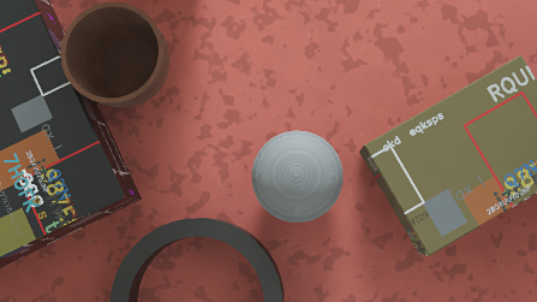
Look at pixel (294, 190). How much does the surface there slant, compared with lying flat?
20°
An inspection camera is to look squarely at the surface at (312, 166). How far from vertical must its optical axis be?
23°
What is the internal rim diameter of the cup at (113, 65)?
5.1 cm
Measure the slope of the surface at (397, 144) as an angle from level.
0°
